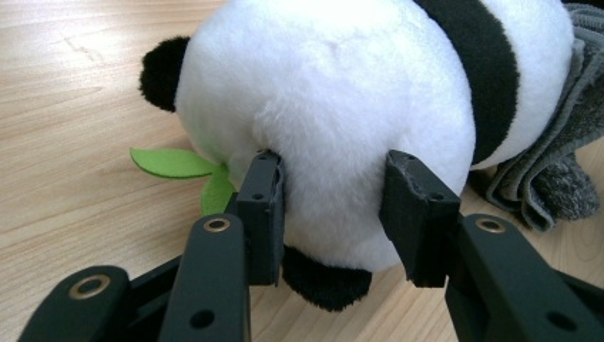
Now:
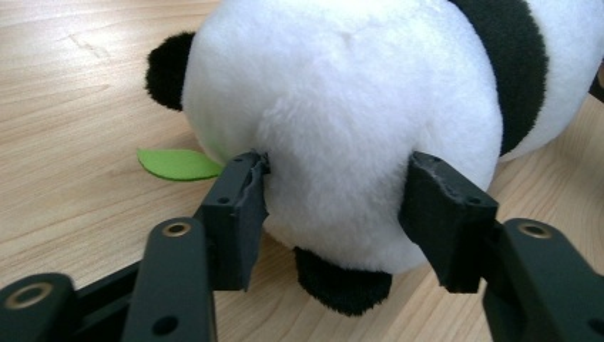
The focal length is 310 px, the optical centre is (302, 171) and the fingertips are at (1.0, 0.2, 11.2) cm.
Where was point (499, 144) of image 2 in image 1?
[471, 152]
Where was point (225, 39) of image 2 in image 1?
[219, 44]
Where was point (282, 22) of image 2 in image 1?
[273, 30]
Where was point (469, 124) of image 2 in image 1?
[443, 133]
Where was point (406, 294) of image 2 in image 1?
[385, 291]
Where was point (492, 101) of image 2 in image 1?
[465, 112]
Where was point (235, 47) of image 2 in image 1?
[229, 53]
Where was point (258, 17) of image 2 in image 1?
[251, 25]
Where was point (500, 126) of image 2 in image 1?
[473, 135]
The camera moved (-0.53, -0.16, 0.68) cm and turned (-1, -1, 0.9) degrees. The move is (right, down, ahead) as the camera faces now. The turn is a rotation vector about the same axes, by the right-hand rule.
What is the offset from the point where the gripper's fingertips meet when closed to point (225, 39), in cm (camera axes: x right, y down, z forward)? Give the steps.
Same point in image 1: (219, 44)
Lens distortion: small
With the camera's turn undone = (219, 44) rotated by (1, 1, -0.9) degrees = (222, 40)
Parallax in x = 222 - 225 = -3 px, too small to triangulate
Depth ≈ 9.8 cm
Right of the camera = (x - centre x) × depth / focal length = (225 - 302) × 9.8 / 310 = -2.4 cm
Down from the camera = (y - centre y) × depth / focal length = (39 - 171) × 9.8 / 310 = -4.2 cm
From the fingertips = (right, down, depth) - fingertips = (-2.4, -4.2, 9.8) - (1.0, 0.2, 11.2) = (-3.4, -4.4, -1.4) cm
If I closed now, would that point be between the fingertips? no
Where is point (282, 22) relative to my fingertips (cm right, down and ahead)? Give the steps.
Same point in image 1: (273, 30)
Lens distortion: small
With the camera's turn undone = (273, 30) rotated by (1, 1, -0.9) degrees = (276, 24)
Parallax in x = 276 - 282 = -6 px, too small to triangulate
Depth ≈ 10.5 cm
Right of the camera = (x - centre x) × depth / focal length = (282 - 302) × 10.5 / 310 = -0.7 cm
Down from the camera = (y - centre y) × depth / focal length = (22 - 171) × 10.5 / 310 = -5.0 cm
From the fingertips = (right, down, depth) - fingertips = (-0.7, -5.0, 10.5) - (1.0, 0.2, 11.2) = (-1.7, -5.2, -0.7) cm
If I closed now, would that point be between the fingertips? no
